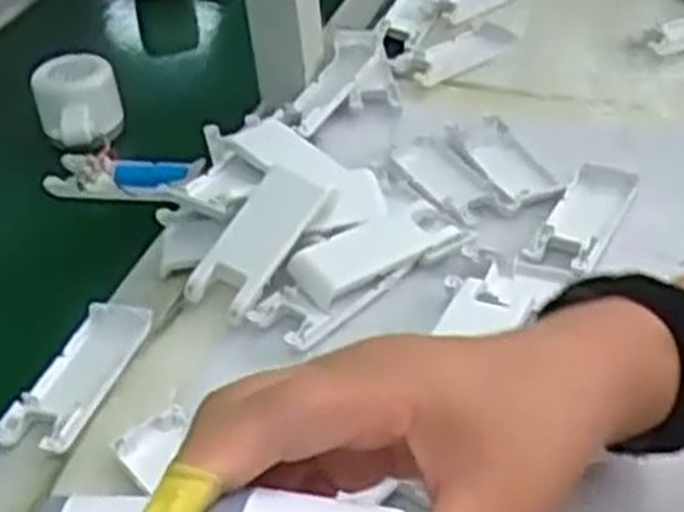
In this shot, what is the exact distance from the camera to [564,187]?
24.92 inches

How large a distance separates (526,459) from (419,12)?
23.46 inches

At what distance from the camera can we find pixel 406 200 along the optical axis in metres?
0.63

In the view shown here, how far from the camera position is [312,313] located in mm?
562

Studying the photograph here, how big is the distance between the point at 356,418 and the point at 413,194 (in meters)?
0.38

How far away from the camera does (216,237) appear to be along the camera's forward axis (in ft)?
2.00

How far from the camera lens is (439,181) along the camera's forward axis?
643 millimetres

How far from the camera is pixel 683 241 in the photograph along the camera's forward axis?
590 millimetres

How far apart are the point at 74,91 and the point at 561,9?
38.5cm

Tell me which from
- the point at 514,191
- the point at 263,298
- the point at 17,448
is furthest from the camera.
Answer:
the point at 514,191

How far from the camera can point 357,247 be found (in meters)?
0.59

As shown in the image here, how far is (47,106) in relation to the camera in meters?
0.71

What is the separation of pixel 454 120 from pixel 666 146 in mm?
139

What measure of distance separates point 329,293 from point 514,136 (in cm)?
19.3

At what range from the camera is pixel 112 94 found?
718 millimetres

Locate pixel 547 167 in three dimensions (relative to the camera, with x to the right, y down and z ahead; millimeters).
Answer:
(131, -56, 650)

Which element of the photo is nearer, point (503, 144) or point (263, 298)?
point (263, 298)

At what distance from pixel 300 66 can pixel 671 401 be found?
1.482 ft

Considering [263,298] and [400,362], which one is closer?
[400,362]

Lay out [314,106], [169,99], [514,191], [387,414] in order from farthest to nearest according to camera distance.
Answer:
[169,99] → [314,106] → [514,191] → [387,414]

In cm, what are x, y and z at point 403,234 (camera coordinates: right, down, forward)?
(3.6, -1.3, 60.4)

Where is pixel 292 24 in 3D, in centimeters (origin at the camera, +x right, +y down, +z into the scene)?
(-3.4, -15.9, 70.3)

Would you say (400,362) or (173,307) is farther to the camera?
(173,307)
